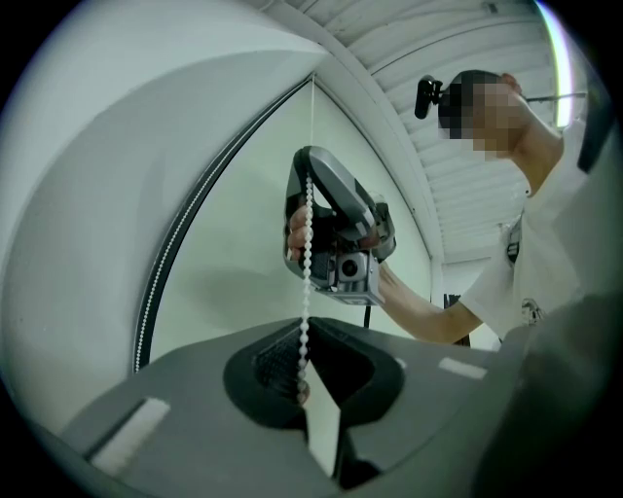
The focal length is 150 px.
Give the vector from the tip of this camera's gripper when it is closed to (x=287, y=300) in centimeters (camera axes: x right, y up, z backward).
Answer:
(-5.4, -5.7, -18.7)

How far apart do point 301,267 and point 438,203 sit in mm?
2380

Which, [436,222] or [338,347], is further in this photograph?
[436,222]

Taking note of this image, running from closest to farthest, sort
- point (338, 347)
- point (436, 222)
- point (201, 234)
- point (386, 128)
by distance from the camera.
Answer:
point (338, 347)
point (201, 234)
point (386, 128)
point (436, 222)

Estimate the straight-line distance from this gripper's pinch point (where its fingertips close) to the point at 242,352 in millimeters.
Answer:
68

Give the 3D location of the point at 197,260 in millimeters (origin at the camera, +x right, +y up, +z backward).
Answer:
(-178, -20, -200)

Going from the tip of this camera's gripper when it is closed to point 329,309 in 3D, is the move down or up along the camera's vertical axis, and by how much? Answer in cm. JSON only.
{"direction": "down", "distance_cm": 11.1}

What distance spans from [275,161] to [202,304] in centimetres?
35.6

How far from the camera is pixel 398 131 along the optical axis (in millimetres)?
900

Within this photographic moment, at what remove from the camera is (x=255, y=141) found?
0.31m

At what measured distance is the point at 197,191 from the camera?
0.743ft

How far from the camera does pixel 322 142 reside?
518 millimetres

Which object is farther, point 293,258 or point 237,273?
point 237,273

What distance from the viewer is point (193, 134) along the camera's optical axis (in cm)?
22.2

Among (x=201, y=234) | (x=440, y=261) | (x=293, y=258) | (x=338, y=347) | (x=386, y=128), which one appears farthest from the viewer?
(x=440, y=261)

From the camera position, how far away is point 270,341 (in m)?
0.07

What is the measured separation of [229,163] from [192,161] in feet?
0.26

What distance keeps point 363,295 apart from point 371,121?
48.35 inches

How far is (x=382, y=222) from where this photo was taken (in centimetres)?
16.6

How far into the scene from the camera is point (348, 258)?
0.16 meters

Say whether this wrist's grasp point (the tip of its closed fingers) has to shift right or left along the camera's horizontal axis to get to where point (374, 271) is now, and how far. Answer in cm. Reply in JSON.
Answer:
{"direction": "right", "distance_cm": 6.5}

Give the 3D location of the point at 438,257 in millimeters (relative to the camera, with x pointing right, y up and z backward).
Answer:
(2693, -203, -2490)

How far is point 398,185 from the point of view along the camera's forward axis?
122.1 cm

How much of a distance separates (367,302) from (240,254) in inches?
8.65

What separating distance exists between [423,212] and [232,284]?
210.1 cm

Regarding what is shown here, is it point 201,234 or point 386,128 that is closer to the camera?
point 201,234

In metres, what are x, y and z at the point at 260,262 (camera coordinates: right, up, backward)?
(-0.094, -0.028, -0.274)
